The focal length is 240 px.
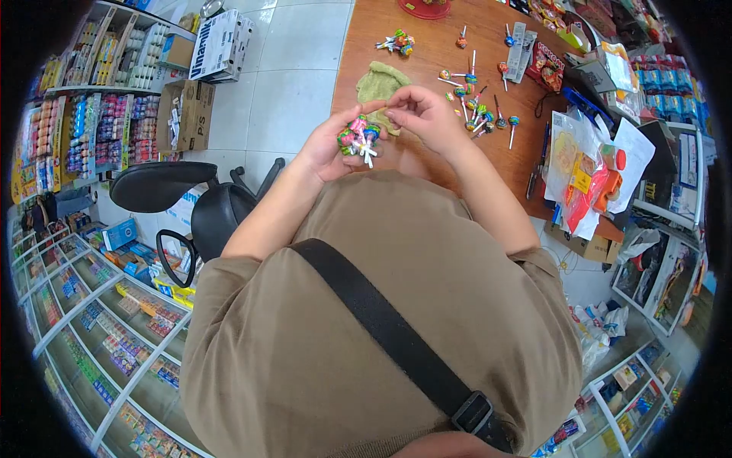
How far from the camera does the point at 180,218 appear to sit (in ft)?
4.154

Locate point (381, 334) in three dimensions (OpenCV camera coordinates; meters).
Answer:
(0.009, 0.075, 0.138)

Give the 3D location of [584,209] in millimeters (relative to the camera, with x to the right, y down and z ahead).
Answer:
(553, -20, 405)

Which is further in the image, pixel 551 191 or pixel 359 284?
pixel 551 191

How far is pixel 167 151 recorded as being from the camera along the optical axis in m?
1.049

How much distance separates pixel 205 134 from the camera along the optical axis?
3.804 feet

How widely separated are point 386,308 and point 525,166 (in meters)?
0.554

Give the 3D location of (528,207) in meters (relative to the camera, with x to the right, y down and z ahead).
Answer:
(0.440, -0.029, 0.531)

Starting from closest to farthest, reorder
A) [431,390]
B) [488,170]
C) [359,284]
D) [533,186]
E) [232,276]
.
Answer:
[431,390], [359,284], [232,276], [488,170], [533,186]

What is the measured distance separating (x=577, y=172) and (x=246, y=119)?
1.594m

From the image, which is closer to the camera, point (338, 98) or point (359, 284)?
point (359, 284)

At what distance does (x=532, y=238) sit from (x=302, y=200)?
349mm

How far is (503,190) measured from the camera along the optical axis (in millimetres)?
288

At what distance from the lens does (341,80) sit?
0.455m

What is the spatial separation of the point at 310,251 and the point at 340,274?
37 mm

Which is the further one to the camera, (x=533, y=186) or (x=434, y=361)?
(x=533, y=186)

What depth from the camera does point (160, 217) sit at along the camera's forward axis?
129.6 cm

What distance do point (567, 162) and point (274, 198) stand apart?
608 millimetres

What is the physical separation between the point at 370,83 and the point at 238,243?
404 mm

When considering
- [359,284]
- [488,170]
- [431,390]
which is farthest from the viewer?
[488,170]

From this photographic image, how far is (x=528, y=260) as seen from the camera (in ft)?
0.852

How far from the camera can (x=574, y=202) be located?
40.5 centimetres

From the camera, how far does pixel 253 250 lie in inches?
11.48
